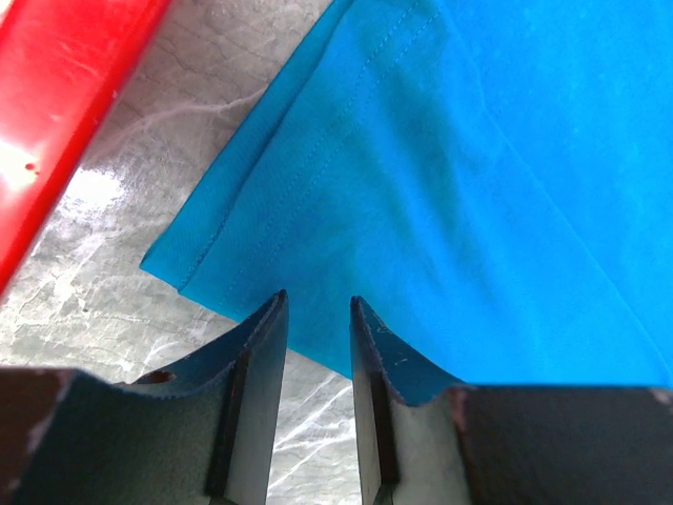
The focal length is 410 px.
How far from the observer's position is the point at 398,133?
0.151 metres

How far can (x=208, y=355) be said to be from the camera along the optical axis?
0.289 ft

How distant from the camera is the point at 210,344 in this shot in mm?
95

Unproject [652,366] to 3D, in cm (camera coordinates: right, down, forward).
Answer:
(21.1, 7.4, 27.0)

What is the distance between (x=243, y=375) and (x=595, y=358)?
24.6cm

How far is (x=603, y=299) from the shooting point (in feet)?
0.735

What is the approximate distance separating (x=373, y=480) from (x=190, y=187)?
107 mm

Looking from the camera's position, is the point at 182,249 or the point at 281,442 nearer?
the point at 182,249

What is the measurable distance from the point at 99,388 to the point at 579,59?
0.193 m

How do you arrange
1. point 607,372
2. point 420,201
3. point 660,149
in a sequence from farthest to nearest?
point 607,372
point 660,149
point 420,201

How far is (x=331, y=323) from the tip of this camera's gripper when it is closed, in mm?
31

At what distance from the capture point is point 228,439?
6.8cm

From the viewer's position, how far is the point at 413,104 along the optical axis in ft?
0.487

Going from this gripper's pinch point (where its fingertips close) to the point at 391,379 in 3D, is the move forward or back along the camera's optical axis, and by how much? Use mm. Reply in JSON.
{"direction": "back", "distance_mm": 73}

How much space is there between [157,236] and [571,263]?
191 mm

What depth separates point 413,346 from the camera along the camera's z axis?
0.646 feet

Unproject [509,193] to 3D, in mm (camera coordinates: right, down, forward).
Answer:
(75, -27, 177)

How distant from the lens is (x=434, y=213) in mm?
170

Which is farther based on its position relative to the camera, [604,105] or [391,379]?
[604,105]

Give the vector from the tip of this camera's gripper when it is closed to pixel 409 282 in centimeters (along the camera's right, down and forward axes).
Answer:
(3.9, -0.6, 3.2)

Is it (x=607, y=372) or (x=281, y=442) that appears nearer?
(x=281, y=442)

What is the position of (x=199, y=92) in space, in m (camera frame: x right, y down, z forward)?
(-0.042, -0.051, 0.127)

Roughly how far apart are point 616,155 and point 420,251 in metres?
0.103

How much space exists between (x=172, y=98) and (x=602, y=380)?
11.25 inches

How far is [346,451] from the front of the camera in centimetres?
21.5

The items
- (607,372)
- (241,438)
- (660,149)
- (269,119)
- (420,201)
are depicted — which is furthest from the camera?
(607,372)

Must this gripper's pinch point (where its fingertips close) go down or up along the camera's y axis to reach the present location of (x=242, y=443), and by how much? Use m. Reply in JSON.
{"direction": "down", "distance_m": 0.018}
